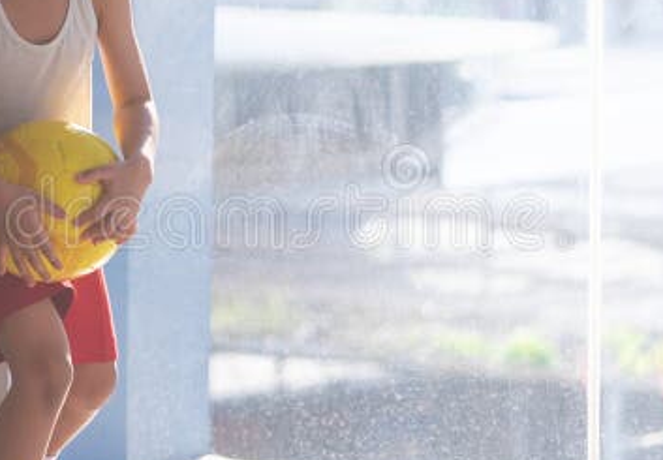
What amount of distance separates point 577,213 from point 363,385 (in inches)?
21.2

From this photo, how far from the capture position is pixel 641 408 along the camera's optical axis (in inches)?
220

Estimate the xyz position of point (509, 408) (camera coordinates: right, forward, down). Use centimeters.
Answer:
(27, 575, 27)

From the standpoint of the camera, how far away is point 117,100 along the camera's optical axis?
16.5 feet

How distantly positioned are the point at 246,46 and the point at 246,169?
0.20 meters

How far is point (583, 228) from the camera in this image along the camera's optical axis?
5.69 m

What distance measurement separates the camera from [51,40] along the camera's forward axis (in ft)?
16.1

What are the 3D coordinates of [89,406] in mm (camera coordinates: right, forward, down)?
(-322, 5020, 235)

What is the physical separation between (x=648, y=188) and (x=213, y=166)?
940 millimetres

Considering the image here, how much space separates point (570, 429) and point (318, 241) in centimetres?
65

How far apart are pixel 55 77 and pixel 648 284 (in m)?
1.12

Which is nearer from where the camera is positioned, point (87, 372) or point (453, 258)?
point (87, 372)

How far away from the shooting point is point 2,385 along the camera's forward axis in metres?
6.30

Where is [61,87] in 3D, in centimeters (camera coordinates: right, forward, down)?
(-35, 492, -19)

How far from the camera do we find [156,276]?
6342 millimetres

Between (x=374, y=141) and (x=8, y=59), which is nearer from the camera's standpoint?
(x=8, y=59)

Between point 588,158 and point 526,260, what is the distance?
0.66 ft

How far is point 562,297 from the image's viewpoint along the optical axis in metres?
5.70

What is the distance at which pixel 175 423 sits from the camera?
637cm

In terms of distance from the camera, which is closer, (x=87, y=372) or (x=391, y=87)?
(x=87, y=372)

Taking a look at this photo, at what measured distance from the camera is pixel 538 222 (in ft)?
18.9
